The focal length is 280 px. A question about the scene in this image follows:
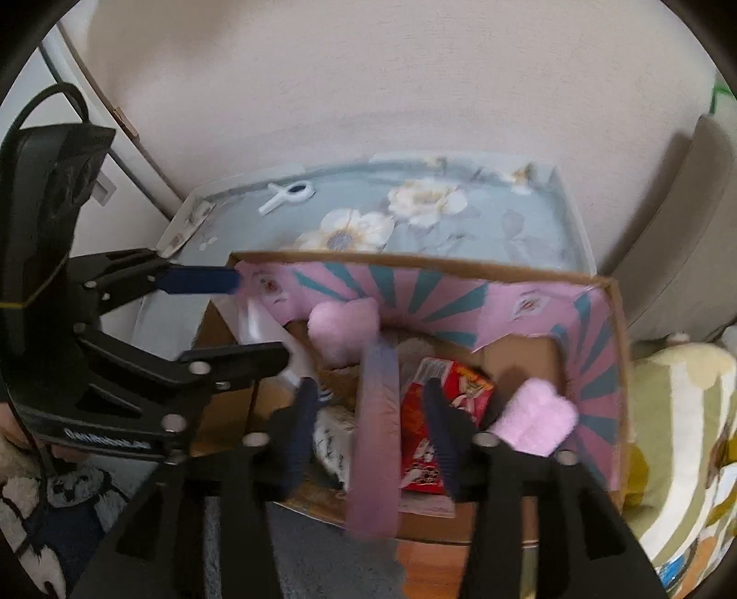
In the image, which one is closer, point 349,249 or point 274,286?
point 274,286

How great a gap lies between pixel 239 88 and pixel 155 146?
0.807 feet

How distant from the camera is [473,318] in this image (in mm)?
190

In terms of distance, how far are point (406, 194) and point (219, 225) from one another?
1.055 ft

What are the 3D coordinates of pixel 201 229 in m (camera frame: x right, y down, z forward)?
(-0.310, -0.148, 0.444)

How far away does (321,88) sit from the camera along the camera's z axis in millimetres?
266

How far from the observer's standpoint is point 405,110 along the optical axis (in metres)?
0.279

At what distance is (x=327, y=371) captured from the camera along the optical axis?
0.774 ft

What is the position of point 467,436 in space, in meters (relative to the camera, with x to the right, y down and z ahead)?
(0.032, 0.040, 0.079)

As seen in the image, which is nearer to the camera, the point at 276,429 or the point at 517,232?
the point at 276,429

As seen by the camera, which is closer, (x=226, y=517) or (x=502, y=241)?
(x=226, y=517)

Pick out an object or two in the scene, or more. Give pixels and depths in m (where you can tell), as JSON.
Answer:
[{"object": "blue floral cloth", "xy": [484, 221], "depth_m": 0.310}, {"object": "lilac box", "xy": [374, 438]}, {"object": "white clip", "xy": [286, 196], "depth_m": 0.405}]

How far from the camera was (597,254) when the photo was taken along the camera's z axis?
1.174ft

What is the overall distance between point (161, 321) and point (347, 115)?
40.6 cm

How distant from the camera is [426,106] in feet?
0.875

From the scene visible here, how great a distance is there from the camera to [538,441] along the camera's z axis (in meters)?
0.142

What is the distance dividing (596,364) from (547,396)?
43 mm

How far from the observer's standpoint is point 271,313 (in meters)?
0.255
